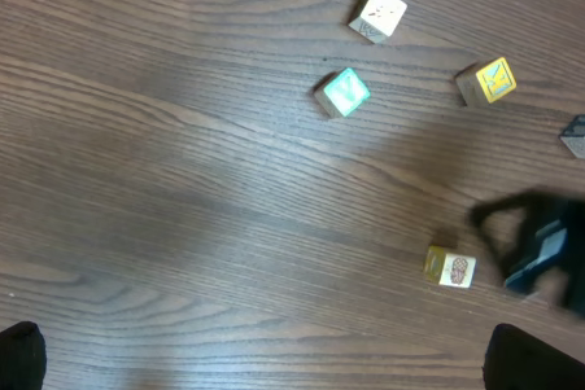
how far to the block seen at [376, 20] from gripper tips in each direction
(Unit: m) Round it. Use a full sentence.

For the jaws to reach the block seen at [376, 20], they need to travel 0.10m to the right, 0.05m up and 0.30m forward.

